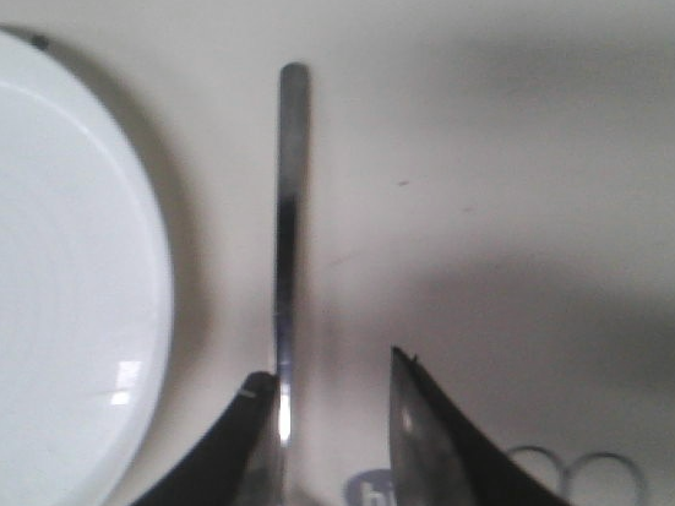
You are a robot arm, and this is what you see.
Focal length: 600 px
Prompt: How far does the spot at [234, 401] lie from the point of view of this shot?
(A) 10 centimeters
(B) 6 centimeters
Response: (A)

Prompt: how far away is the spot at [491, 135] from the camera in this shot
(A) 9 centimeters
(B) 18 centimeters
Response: (B)

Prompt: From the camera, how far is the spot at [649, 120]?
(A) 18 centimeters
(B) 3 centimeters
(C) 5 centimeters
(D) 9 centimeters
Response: (A)

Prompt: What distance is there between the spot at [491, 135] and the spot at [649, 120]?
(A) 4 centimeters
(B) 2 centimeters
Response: (A)

